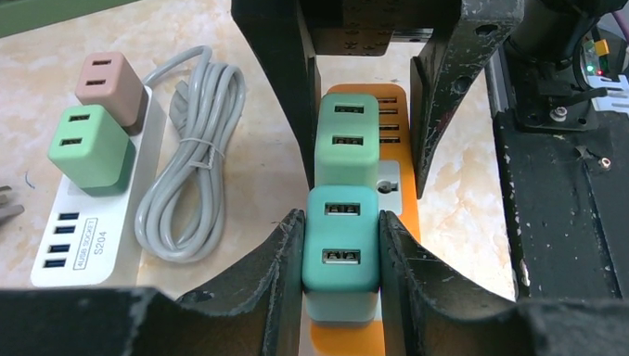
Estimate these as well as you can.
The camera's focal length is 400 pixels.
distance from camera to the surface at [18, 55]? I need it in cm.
38.9
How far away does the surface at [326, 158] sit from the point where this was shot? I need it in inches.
6.1
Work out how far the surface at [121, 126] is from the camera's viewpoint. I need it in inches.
11.2
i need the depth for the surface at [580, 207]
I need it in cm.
28.7
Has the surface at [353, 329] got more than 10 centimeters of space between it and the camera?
yes
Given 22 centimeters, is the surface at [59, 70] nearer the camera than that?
no
